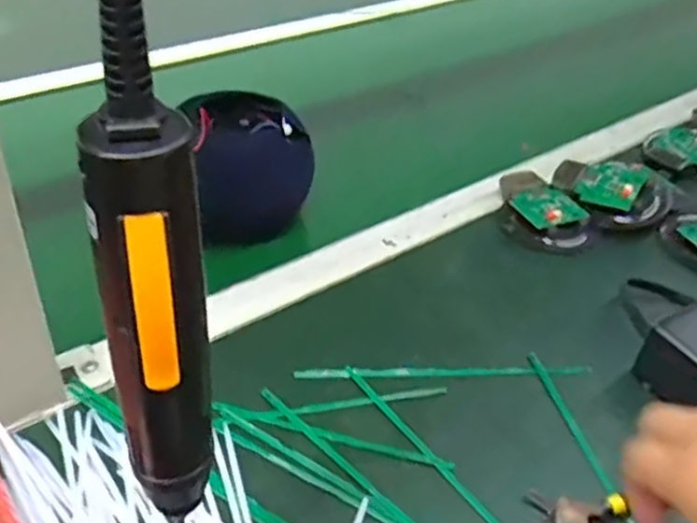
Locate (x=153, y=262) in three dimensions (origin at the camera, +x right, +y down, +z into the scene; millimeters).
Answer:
(-54, 0, 196)

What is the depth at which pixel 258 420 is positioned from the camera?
450 millimetres

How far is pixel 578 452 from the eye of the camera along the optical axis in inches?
18.15

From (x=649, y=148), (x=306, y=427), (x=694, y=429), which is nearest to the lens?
(x=694, y=429)

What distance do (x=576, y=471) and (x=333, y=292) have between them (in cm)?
21.0

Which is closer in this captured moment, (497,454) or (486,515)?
(486,515)

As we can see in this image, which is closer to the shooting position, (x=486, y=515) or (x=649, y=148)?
(x=486, y=515)

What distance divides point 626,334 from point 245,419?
0.956 ft

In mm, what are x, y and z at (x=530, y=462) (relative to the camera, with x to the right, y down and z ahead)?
(118, 131, 459)

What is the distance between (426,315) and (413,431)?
0.389ft

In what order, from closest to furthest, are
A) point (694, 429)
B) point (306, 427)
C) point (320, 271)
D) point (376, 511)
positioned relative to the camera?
point (694, 429), point (376, 511), point (306, 427), point (320, 271)

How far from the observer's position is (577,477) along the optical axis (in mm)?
450

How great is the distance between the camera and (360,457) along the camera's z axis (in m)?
0.43

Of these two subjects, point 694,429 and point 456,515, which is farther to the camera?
point 456,515

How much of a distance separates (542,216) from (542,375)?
0.633 ft

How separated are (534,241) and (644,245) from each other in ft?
0.33

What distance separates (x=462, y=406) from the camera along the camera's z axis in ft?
1.56

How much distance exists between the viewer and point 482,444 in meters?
0.46

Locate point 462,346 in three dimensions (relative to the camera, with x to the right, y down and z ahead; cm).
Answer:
(8.7, 6.5, 54.0)

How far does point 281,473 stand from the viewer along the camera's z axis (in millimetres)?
423

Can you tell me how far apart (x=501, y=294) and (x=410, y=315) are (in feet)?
0.28

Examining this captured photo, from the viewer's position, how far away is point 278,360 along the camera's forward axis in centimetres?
52.1

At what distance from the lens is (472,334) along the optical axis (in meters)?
0.55
